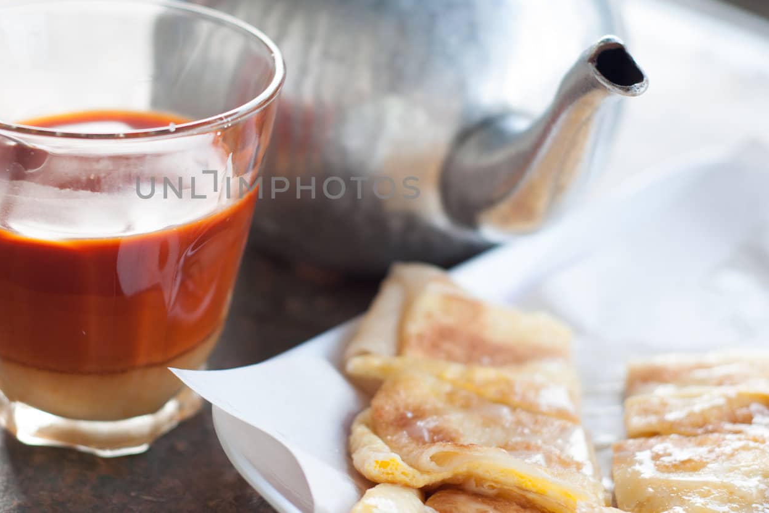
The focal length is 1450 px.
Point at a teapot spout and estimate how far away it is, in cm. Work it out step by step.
Location: (540, 149)
Opposite edges: (457, 223), (635, 62)
Span in pixels = √((635 - 457)² + (223 - 62)²) = 240 px
True span ≈ 5.6 cm
Depth = focal length × true span / span in pixels = 1450 × 5.6 / 240 = 33.8 cm
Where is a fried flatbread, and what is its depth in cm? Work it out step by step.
Location: (463, 344)
Opposite edges: (367, 315), (576, 376)
Span in pixels = √((576 - 367)² + (376 - 315)²) = 218 px
True span ≈ 5.1 cm
Depth = focal length × true span / span in pixels = 1450 × 5.1 / 218 = 33.9 cm
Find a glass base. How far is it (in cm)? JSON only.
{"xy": [91, 429], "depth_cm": 32.0}
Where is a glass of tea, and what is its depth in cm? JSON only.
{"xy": [97, 200], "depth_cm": 29.1}
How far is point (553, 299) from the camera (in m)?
0.385
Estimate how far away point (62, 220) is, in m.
0.292
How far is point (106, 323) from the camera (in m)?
0.304
